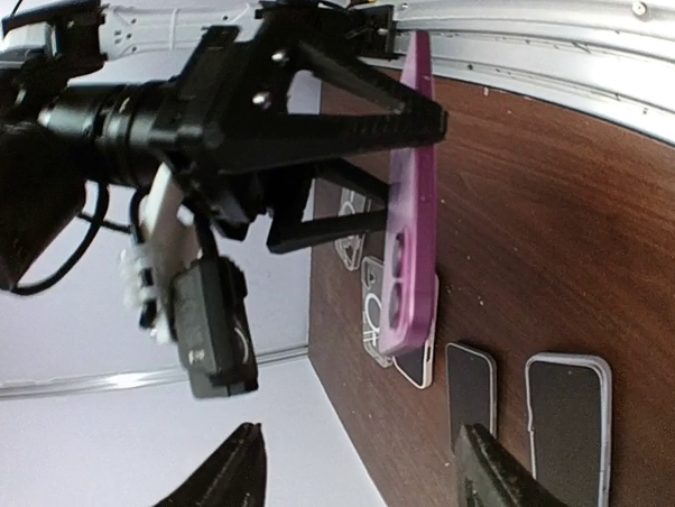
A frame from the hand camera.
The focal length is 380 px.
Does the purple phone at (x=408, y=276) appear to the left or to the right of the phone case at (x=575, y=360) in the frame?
Left.
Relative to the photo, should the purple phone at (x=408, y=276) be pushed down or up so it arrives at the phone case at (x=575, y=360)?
Down.
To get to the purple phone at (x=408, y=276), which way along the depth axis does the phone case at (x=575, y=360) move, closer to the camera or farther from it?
Closer.
